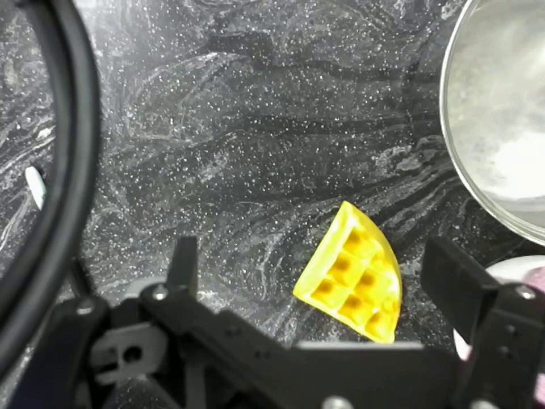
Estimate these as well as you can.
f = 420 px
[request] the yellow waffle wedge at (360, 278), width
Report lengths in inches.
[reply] 2.7 inches.
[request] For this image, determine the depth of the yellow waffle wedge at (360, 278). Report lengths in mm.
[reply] 304 millimeters.
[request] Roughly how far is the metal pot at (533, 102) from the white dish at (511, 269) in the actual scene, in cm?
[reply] 12.0 centimeters.
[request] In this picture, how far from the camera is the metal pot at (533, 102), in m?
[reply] 0.297 meters.
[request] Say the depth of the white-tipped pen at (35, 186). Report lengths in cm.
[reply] 34.6 centimeters.
